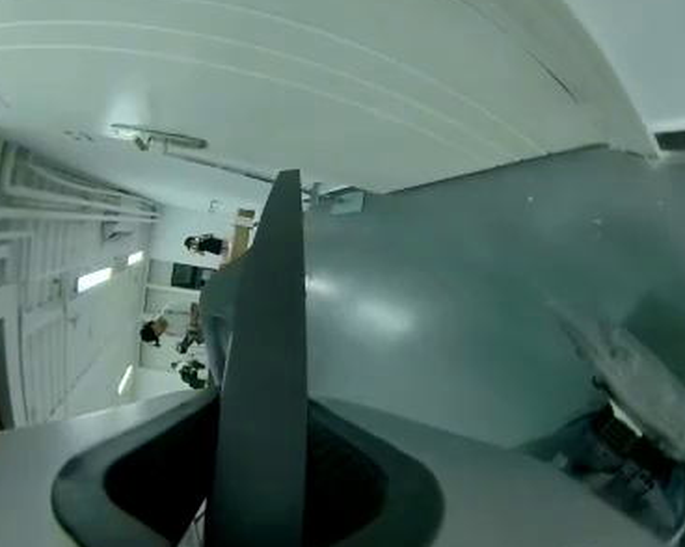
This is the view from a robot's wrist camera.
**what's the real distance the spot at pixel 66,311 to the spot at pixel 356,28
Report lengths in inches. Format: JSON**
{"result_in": 147.2}

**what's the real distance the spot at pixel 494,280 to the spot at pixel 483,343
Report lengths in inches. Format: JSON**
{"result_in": 6.8}

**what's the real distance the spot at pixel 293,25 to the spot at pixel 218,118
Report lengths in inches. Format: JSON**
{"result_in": 16.3}

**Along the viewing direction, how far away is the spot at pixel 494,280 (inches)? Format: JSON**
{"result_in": 30.9}

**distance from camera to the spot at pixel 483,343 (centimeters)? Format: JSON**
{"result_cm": 79.0}

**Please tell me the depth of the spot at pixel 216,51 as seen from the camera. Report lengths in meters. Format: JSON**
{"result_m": 0.371}

